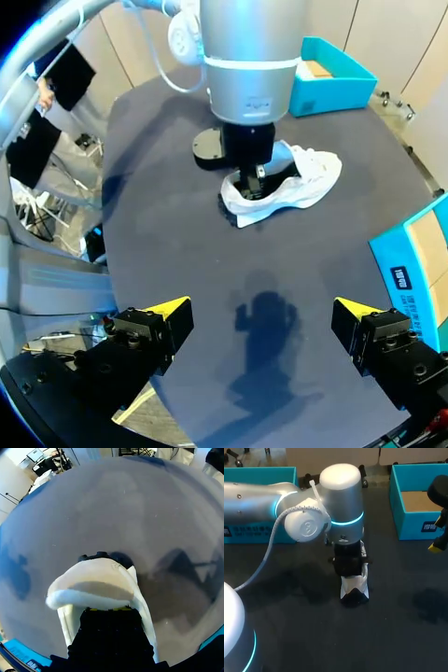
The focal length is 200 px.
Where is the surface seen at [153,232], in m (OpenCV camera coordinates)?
(-0.178, 0.021, 0.471)

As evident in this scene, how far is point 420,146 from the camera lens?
943mm

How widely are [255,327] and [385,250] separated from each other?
0.325 meters

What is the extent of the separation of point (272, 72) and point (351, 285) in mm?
421

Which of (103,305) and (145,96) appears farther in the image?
(103,305)

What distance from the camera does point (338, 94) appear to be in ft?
1.372

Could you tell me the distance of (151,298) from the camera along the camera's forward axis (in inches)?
16.79

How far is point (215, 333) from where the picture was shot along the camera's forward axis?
37.8cm

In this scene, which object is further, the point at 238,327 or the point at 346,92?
the point at 346,92

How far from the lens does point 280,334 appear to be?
352 millimetres

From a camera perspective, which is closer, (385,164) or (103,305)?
(385,164)

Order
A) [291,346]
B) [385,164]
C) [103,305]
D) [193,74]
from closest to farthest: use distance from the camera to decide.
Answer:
[291,346] → [385,164] → [193,74] → [103,305]

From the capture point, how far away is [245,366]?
345 mm

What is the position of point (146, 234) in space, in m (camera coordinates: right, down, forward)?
(-0.197, 0.025, 0.473)

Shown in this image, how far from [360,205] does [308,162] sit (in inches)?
7.34

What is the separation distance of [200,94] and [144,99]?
0.891 feet

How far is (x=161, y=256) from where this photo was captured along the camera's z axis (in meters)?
0.450

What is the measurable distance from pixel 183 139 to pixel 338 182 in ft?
1.473

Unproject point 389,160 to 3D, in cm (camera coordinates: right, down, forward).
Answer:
(48.2, -20.3, 41.0)

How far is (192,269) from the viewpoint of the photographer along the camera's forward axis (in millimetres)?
427

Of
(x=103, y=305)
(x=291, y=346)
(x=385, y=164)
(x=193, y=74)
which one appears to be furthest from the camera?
(x=103, y=305)

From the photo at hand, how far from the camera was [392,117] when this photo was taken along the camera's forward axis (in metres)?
1.298

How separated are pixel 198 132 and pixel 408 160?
2.223 feet
